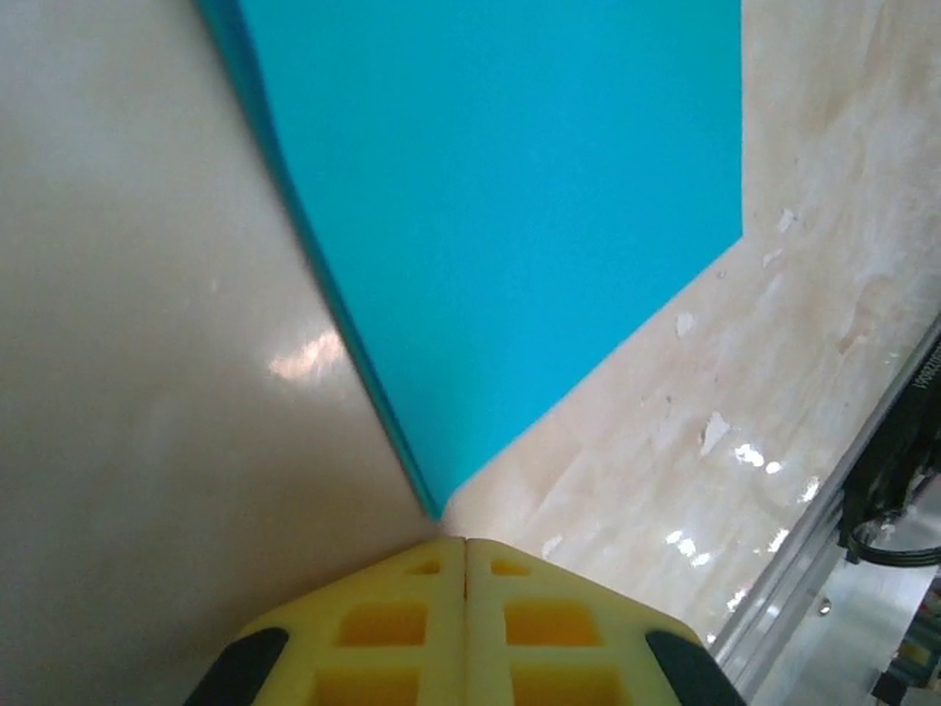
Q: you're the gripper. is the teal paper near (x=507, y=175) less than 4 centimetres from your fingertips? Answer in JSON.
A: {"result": false}
